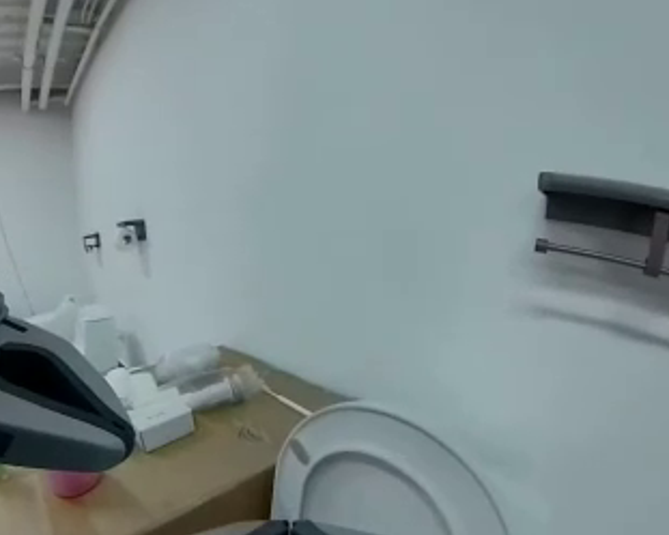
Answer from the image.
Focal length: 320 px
Checking: how far is the lid at (392, 478) from point (310, 102)?
[A] 52.0 centimetres
[B] 74.6 centimetres
[C] 36.2 centimetres
Answer:
B
Which is farther from the spot the photo was taken from, point (143, 183) or point (349, 125)?
[A] point (143, 183)
[B] point (349, 125)
Answer:
A
Taking 70 centimetres as the threshold, is the lid at (392, 478) beyond it from the camera?
[A] No
[B] Yes
Answer:
A
How far into the scene is point (310, 102), counting from the camera?
[A] 73.3 centimetres
[B] 36.5 centimetres
Answer:
A
Of point (102, 194) and point (381, 409), which has the smaller depth?
[A] point (102, 194)
[B] point (381, 409)
Answer:
B
Distance between point (102, 194) and point (190, 370) please
[A] 491.8 centimetres
[B] 309.0 centimetres
[C] 194.2 centimetres
[D] 122.0 centimetres
Answer:
C
How far does point (435, 162) lie from the point of view of this shot?
[A] 56.2 centimetres
[B] 121.9 centimetres
Answer:
A
From where this photo was taken, how far away is point (190, 370)?
[A] 40.0 centimetres
[B] 76.1 centimetres
Answer:
B
